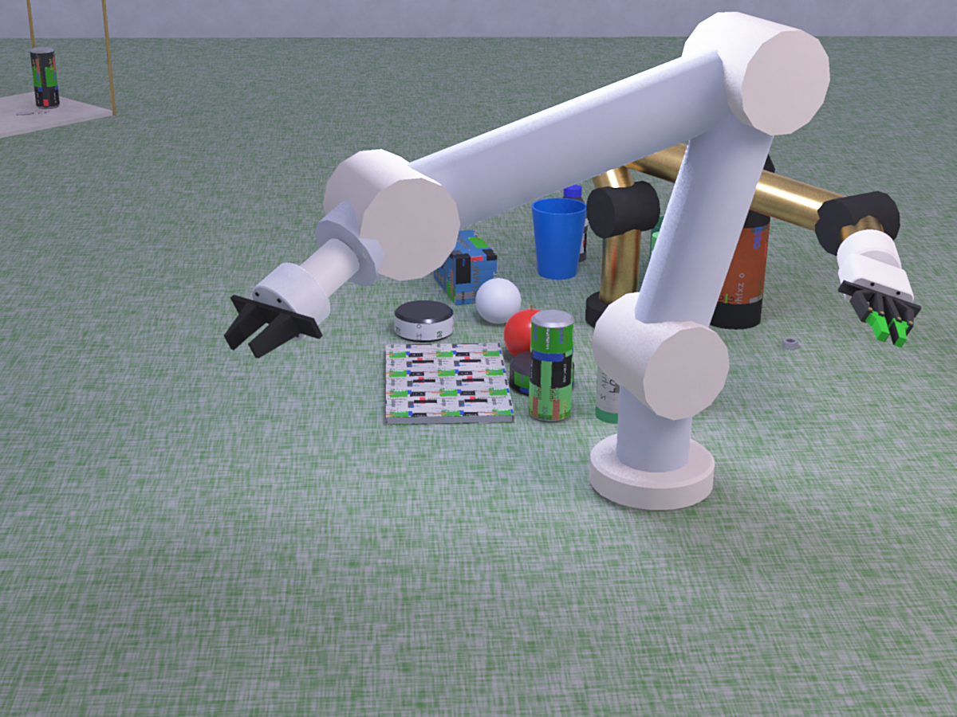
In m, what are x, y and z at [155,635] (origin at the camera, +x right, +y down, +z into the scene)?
(-0.305, 0.261, 1.326)

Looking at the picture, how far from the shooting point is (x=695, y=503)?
1.56m

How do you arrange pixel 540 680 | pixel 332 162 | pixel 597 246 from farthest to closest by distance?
pixel 332 162
pixel 597 246
pixel 540 680

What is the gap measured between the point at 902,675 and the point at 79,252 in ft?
5.14

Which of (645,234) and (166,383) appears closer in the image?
(166,383)

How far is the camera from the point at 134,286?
2194 millimetres

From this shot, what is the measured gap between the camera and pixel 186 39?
4096 mm

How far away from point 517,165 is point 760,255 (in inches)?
27.75

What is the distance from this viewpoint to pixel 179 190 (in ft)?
8.80

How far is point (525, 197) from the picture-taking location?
144.0cm

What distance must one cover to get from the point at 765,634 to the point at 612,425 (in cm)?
46.4

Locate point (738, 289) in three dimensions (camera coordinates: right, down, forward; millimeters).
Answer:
(374, -99, 2027)

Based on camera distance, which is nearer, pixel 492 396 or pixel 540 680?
pixel 540 680

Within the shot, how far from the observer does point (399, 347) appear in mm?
1947

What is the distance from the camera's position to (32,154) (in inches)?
114.36

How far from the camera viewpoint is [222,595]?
139.0 centimetres

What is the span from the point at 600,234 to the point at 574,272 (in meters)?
0.25
